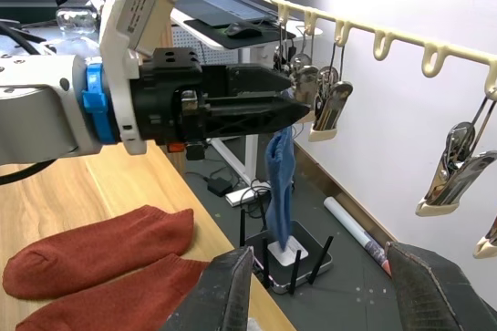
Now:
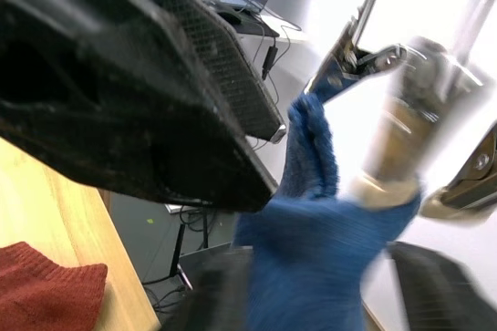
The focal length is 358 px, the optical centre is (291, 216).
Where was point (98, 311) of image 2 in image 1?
[192, 232]
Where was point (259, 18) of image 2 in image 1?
[277, 25]
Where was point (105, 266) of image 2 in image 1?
[191, 209]
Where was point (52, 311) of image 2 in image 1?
[169, 233]
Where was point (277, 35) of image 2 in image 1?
[294, 35]
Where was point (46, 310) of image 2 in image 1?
[166, 233]
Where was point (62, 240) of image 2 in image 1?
[165, 202]
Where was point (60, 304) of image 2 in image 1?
[172, 229]
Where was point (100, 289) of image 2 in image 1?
[191, 220]
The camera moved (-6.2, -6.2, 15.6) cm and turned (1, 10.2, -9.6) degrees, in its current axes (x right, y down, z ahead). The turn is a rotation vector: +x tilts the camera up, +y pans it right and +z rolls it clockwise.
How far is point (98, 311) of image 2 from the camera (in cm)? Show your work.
In image 1: (192, 232)
Lens distortion: small
Without the rotation = (192, 232) rotated by (-1, -10.2, 9.6) degrees = (117, 216)
Disparity in y = 216 - 311 = -95 px
Pixels from centre = 216 - 216 = 0 px
Depth = (focal length * move down - pixels from centre * move ahead) / disparity = (358 * (-6.2) - 0 * 15.6) / (-95) = (-2219.6 - 0) / (-95) = -2219.6 / (-95) = 23.4 cm
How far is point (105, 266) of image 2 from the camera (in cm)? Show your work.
In image 1: (191, 209)
Lens distortion: small
Without the rotation = (191, 209) rotated by (-1, -10.2, 9.6) degrees = (121, 192)
Disparity in y = 192 - 266 = -74 px
Pixels from centre = 192 - 216 = -24 px
Depth = (focal length * move down - pixels from centre * move ahead) / disparity = (358 * (-6.2) - (-24) * 15.6) / (-74) = (-2219.6 - (-374.4)) / (-74) = -1845.2 / (-74) = 24.9 cm
